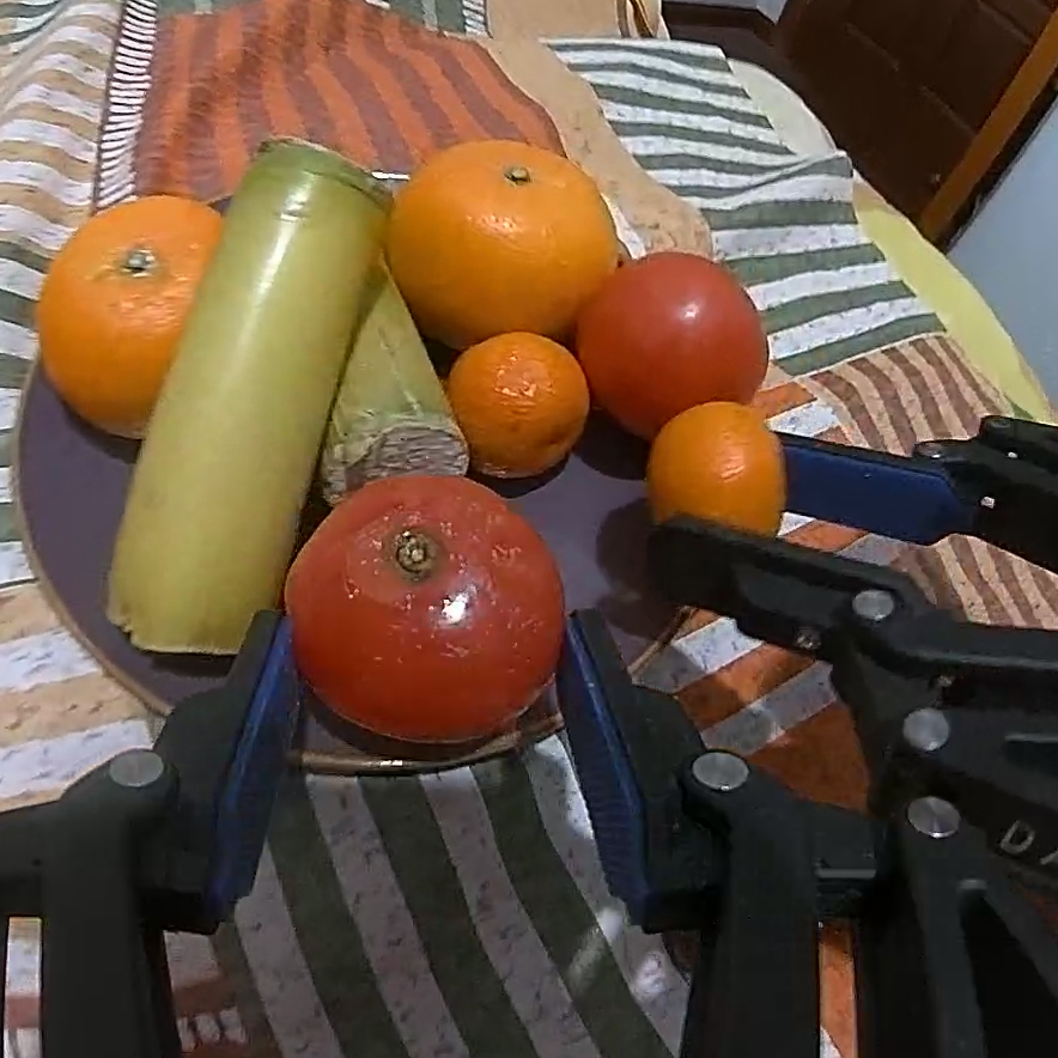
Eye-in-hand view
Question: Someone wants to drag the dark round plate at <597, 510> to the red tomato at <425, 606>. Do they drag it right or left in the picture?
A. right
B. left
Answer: B

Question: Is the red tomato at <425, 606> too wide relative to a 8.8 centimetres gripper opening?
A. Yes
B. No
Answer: B

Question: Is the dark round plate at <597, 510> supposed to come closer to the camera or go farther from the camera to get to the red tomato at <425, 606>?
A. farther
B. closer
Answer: B

